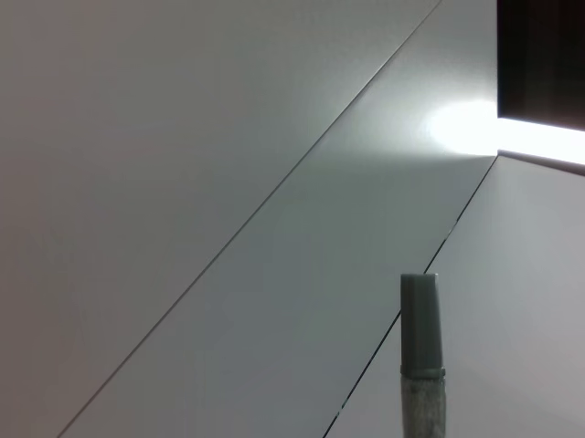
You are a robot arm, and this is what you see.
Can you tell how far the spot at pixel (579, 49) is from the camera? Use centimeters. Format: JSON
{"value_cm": 293.6}
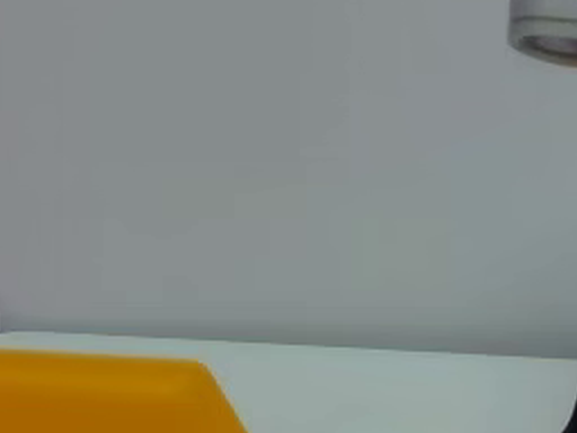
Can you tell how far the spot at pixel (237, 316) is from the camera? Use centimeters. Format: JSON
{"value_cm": 80.1}
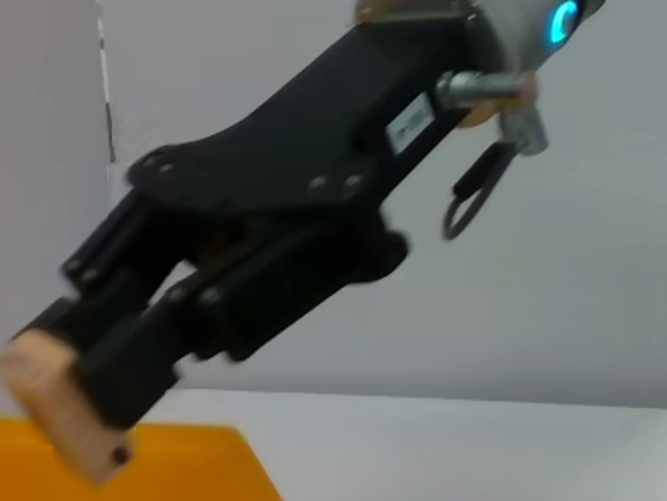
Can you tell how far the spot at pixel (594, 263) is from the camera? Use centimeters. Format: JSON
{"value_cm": 70.3}
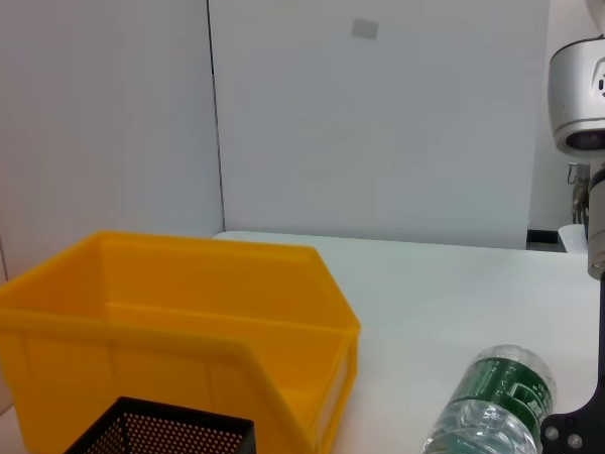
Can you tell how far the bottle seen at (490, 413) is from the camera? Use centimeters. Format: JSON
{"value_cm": 36.6}
